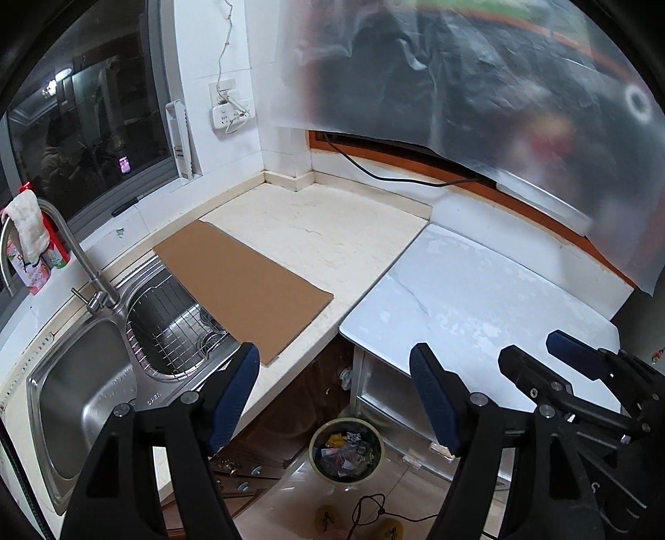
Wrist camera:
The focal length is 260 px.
how far is the spot at (x=382, y=376) from the spot at (x=341, y=202) in real life 45.7 centimeters
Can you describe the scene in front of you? I'm looking down at a kitchen corner with a pale countertop, a double-bowl sink by a window and a flat brown sheet lying beside the sink. To the right is a lower white-topped unit, with translucent plastic sheeting hanging above it. A round bin with rubbish in it stands on the floor, and black gripper parts are visible at the bottom of the view.
Would you say the flat brown cardboard sheet at (x=245, y=287) lies more than 30 centimeters from where the camera is? Return a boolean. true
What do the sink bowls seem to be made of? Stainless steel
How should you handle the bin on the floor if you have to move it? Keep it upright so nothing spills.
Which has the lower depth value, the spot at (x=437, y=132) or the round yellow-rimmed trash bin at (x=347, y=451)? the spot at (x=437, y=132)
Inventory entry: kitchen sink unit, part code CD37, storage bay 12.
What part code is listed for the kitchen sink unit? The part code listed is CD37.
Please report the distance between the lens and the spot at (x=341, y=202). 67.8 centimeters
